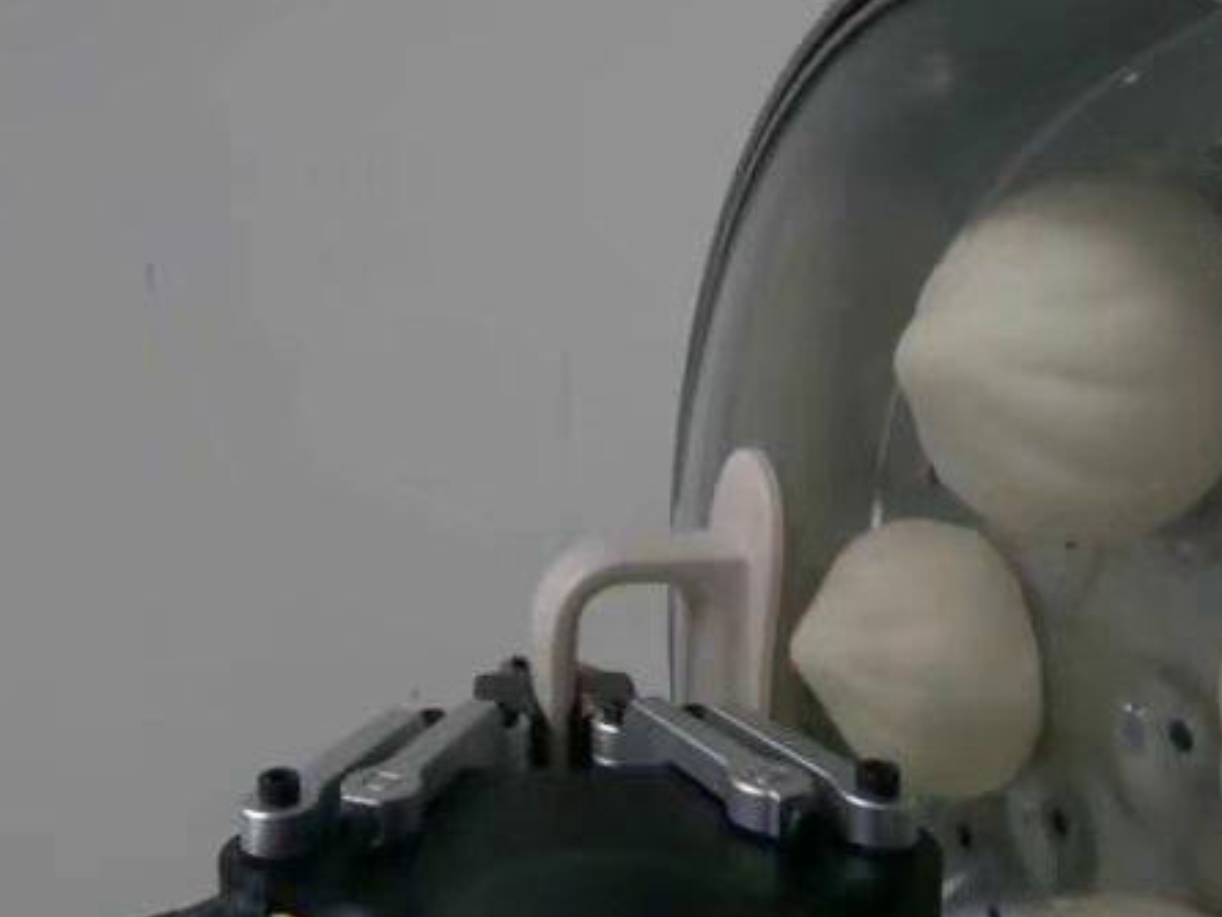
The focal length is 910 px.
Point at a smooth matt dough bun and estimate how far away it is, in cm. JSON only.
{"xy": [1077, 350], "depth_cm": 16.8}
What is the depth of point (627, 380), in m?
0.490
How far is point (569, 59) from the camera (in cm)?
47.5
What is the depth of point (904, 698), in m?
0.235
